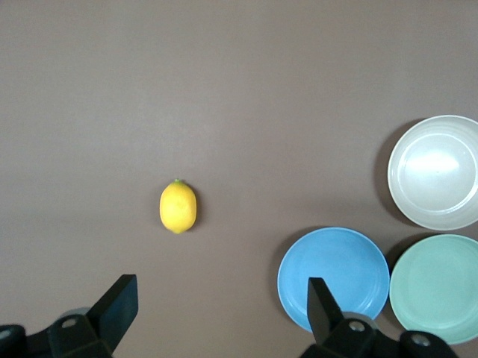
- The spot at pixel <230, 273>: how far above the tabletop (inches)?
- 0.0 inches
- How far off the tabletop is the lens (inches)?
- 20.7 inches
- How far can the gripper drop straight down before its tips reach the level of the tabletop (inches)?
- 14.4 inches
